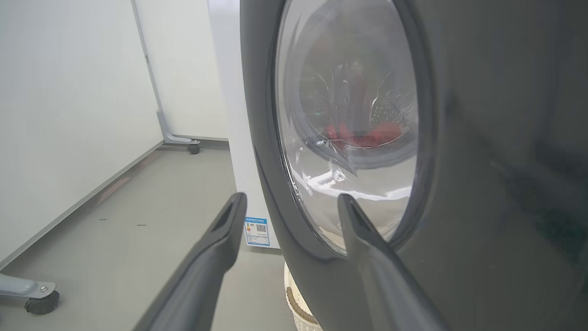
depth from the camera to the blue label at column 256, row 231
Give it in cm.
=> Maybe 60.7 centimetres.
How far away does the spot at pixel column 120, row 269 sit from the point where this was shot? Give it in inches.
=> 23.6 inches.
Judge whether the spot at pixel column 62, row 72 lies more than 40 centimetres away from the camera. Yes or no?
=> yes
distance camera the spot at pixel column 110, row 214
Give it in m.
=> Depth: 0.802 metres.
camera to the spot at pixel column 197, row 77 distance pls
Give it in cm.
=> Depth: 106.9 centimetres.
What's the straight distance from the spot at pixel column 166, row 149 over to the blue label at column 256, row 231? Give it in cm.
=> roughly 97.2 centimetres
